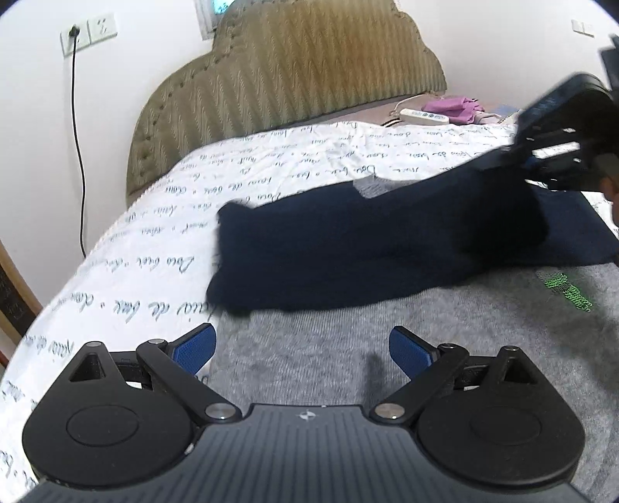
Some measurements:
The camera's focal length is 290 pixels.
In this picture, how far from the camera is the spot at x=294, y=330 in metres?
0.183

Estimate how far from the lens the spot at x=436, y=389 is. Measure in metres.
0.067

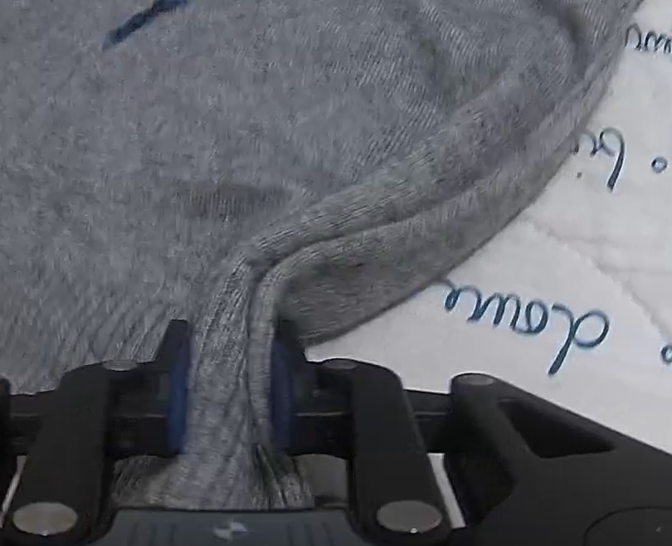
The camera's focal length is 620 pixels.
In this picture, how far from the camera is the spot at x=388, y=249 in metres?
0.153

Estimate how far from the lens the spot at x=283, y=154 is. Measure in metres.
0.194

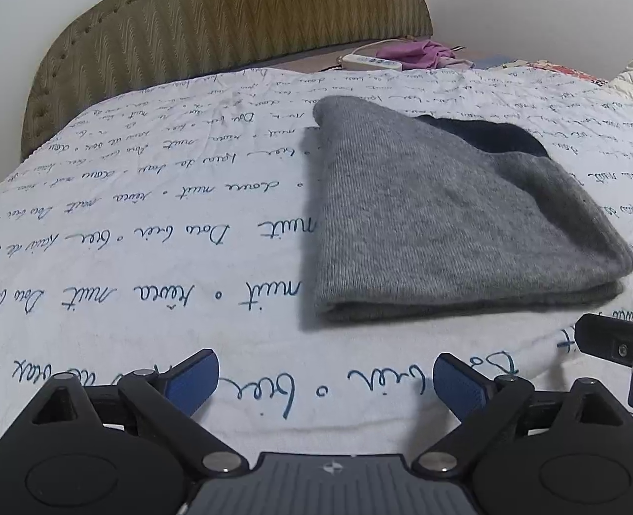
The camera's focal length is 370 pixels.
In this picture, how far from the camera is the spot at x=458, y=93 in metres?
0.542

Estimate how far from the lens the spot at x=594, y=274 is. Measure in metres.
0.172

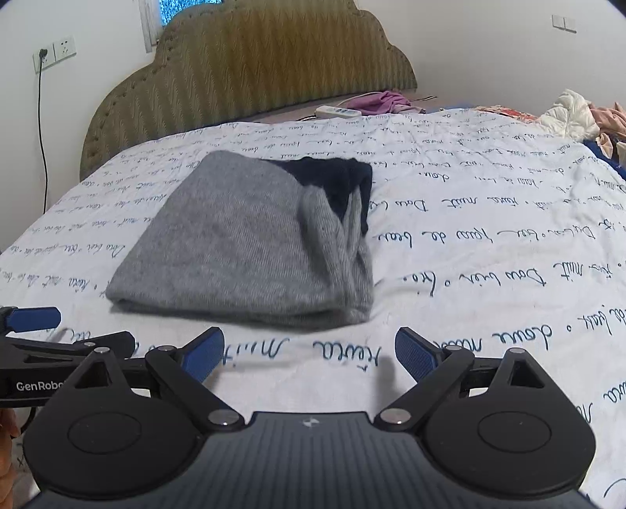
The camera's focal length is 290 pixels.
In this picture, how far from the camera is the spot at x=418, y=293 in metres?
0.206

Estimate how far from the lens the spot at x=524, y=302 is. Measure in metres.
0.179

